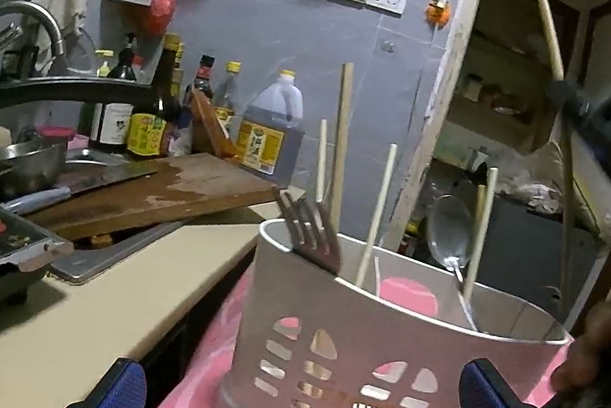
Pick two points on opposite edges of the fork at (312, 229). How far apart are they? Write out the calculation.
Real size ≈ 1.9 cm
Edge pixels: (291, 237), (331, 224)
Apparent size = √((331 − 291)² + (237 − 224)²) = 42 px
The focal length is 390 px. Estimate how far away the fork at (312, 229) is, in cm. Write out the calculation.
Depth = focal length × real size / apparent size = 390 × 1.9 / 42 = 17.6 cm
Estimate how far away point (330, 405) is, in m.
0.193
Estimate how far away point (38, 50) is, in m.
0.511
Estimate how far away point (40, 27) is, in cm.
49.2
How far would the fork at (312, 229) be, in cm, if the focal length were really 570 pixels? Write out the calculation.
Depth = focal length × real size / apparent size = 570 × 1.9 / 42 = 25.8 cm
